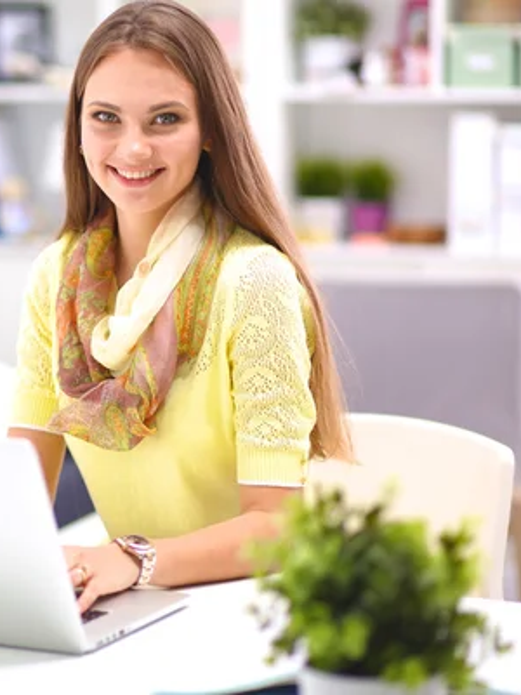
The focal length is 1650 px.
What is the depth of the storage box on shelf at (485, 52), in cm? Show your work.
Opposite edges: (446, 56), (516, 56)
Real size ≈ 18.6 cm
Size in pixels = 516 - 446 = 70 px
Distance from the camera = focal length * real size / size in pixels = 1650 * 18.6 / 70 = 438.4 cm
